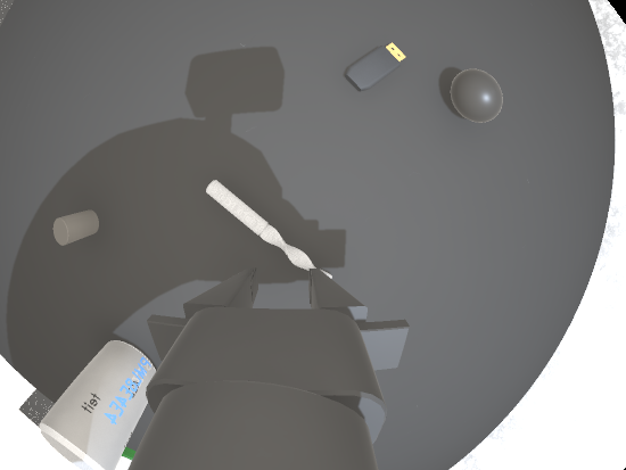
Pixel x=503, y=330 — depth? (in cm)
Around 20.6 cm.
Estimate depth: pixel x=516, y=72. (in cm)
Around 14.3 cm.
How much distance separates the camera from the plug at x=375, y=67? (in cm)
Around 13.2 cm.
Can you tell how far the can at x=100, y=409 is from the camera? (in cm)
Around 9.4 cm.
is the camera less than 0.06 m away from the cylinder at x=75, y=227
No.
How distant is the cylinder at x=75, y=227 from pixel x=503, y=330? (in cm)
Around 41.0 cm.
